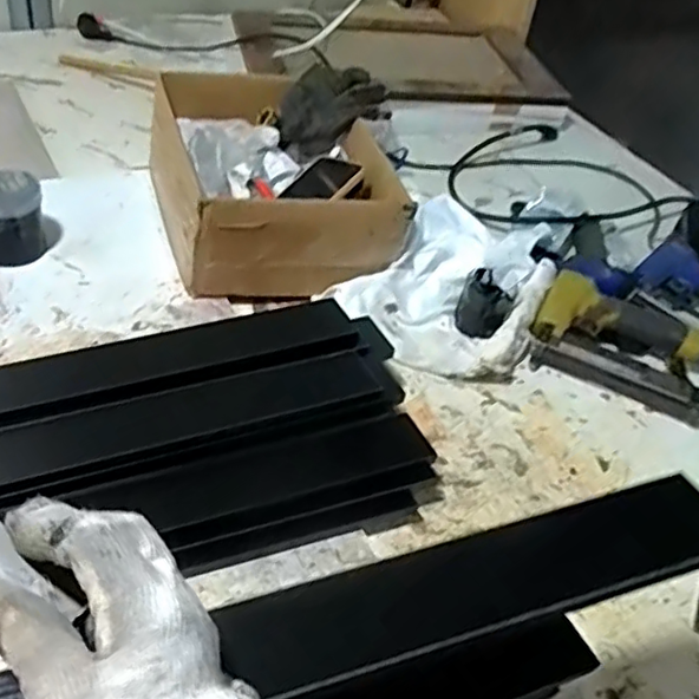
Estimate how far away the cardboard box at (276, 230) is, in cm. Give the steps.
Endpoints: (154, 194), (409, 194)
Actual size ≈ 31.6 cm
Size in the image = 409 - 154 = 255 px
Focal length ≈ 720 px
Distance = focal length × actual size / size in the image = 720 × 31.6 / 255 = 89.2 cm
